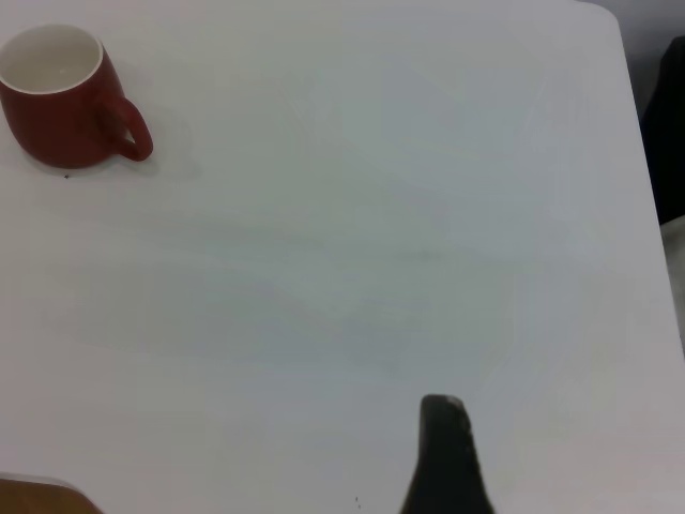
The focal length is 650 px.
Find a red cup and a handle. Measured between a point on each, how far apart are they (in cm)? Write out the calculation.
Red cup: pixel (70, 115), depth ≈ 50.2 cm
Handle: pixel (139, 149), depth ≈ 53.3 cm
Gap across the image ≈ 4.8 cm
Depth gap = 53.3 - 50.2 = 3.1 cm
Straight-line distance = √(gap across the image² + depth gap²) = √(4.8² + 3.1²) = 5.7 cm
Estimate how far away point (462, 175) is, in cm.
58.2
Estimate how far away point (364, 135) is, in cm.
59.7
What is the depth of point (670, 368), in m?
0.50
